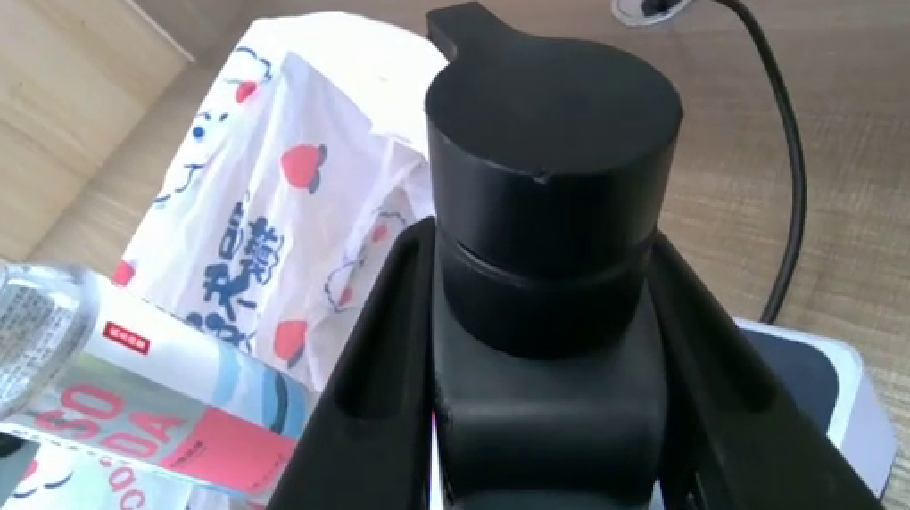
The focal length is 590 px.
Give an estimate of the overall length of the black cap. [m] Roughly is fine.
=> ~0.04 m
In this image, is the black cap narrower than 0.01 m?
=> No
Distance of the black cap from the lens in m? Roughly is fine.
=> ~0.07 m
